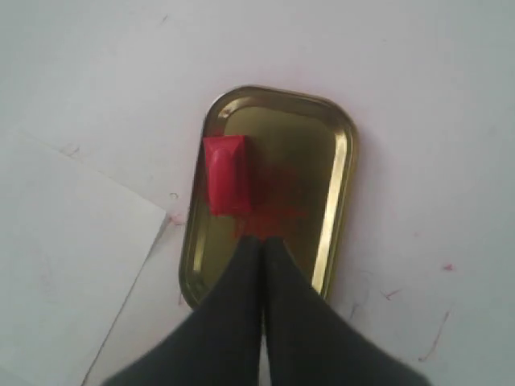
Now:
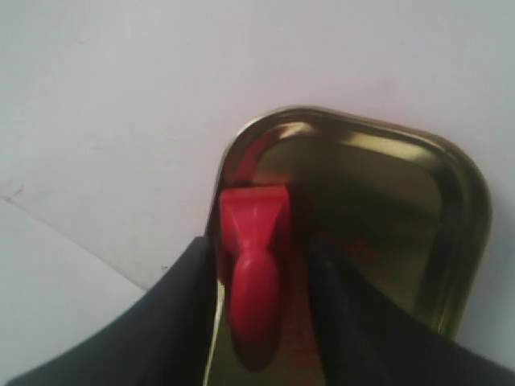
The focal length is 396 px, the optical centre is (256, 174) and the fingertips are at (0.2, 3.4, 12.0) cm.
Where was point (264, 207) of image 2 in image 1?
[228, 141]
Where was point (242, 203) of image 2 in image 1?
[215, 141]
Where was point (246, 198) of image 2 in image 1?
[216, 136]
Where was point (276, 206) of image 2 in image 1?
[235, 141]
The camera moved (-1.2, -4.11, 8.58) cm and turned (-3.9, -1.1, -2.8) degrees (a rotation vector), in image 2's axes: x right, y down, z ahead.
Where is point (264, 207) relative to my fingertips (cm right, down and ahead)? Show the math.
In image 1: (228, 141)
Lens distortion: small
Without the rotation = (228, 141) rotated by (3.9, 1.1, 2.8) degrees = (238, 113)
Shift in y = 113 - 207 = -94 px
Pixels from centre = 113 - 174 = -61 px
Depth = (focal length * move down - pixels from centre * move ahead) / shift = (396 * (-4.11) - (-61) * 8.58) / (-94) = (-1627.56 - (-523.38)) / (-94) = -1104.18 / (-94) = 11.7 cm
Right of the camera = (x - centre x) * depth / focal length = (264 - 256) * 11.7 / 396 = 0.2 cm
Down from the camera = (y - centre y) * depth / focal length = (207 - 174) * 11.7 / 396 = 1.0 cm
From the fingertips = (right, down, depth) - fingertips = (0.2, 1.0, 11.7) - (0.2, 3.4, 12.0) = (0.0, -2.4, -0.3) cm
Would the fingertips close on that exact spot? no
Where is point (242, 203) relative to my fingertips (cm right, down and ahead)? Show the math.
In image 1: (215, 141)
Lens distortion: small
Without the rotation = (215, 141) rotated by (3.9, 1.1, 2.8) degrees = (225, 112)
Shift in y = 112 - 203 = -91 px
Pixels from centre = 112 - 174 = -62 px
Depth = (focal length * move down - pixels from centre * move ahead) / shift = (396 * (-4.11) - (-62) * 8.58) / (-91) = (-1627.56 - (-531.96)) / (-91) = -1095.6 / (-91) = 12.0 cm
Right of the camera = (x - centre x) * depth / focal length = (242 - 256) * 12.0 / 396 = -0.4 cm
Down from the camera = (y - centre y) * depth / focal length = (203 - 174) * 12.0 / 396 = 0.9 cm
From the fingertips = (right, down, depth) - fingertips = (-0.4, 0.9, 12.0) - (0.2, 3.4, 12.0) = (-0.6, -2.5, 0.0) cm
Would the fingertips close on that exact spot? no
